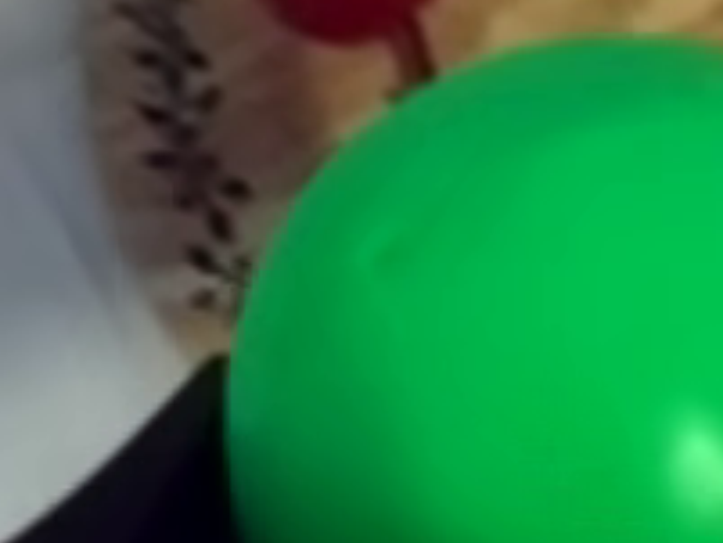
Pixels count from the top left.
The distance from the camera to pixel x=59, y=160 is 38 centimeters.
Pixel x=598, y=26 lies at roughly 38 centimeters from the camera.
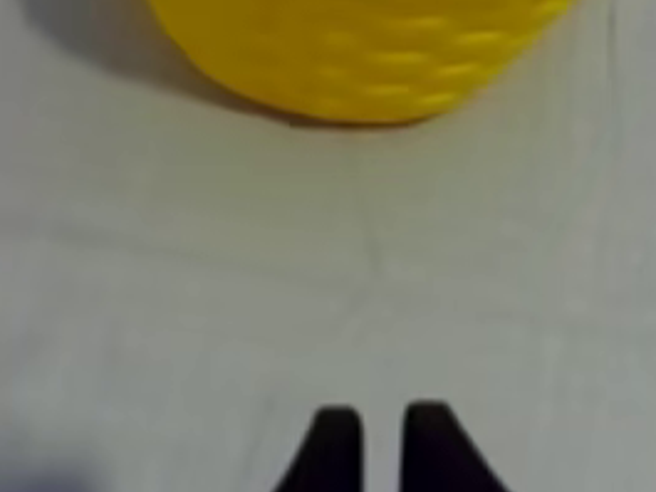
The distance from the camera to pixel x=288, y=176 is 39 centimeters.
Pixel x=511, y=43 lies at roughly 34 centimeters from the camera.
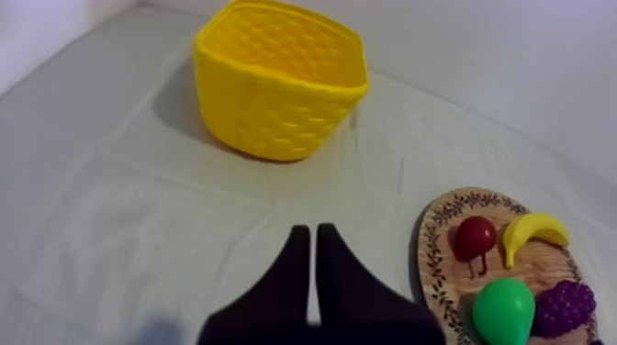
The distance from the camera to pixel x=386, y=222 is 40 centimeters.
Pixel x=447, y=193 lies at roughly 44 centimeters from the camera.
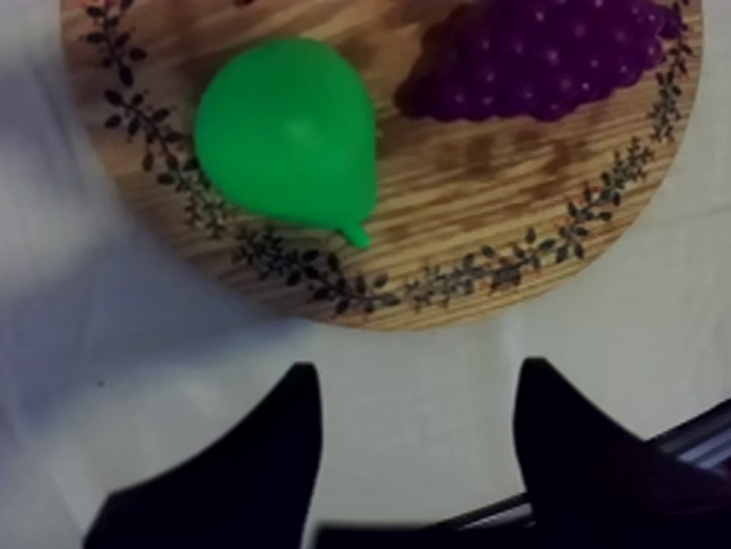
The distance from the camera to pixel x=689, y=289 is 32 centimeters.
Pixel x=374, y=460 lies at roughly 30 centimeters from the camera.
